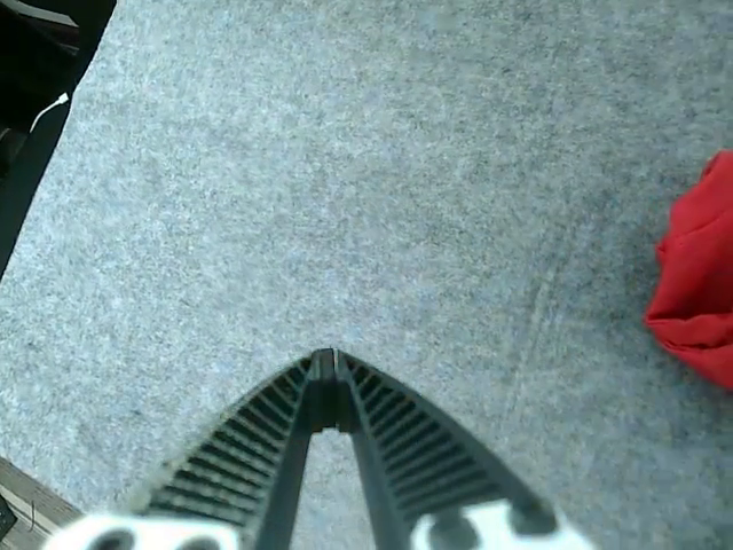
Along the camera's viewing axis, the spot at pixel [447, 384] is 29 centimeters out.
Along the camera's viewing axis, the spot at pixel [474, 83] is 32 centimeters out.
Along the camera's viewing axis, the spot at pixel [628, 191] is 28 centimeters out.
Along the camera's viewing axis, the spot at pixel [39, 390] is 38 centimeters out.
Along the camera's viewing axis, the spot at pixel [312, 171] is 34 centimeters out.
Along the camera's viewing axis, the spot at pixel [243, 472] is 9 centimeters out.
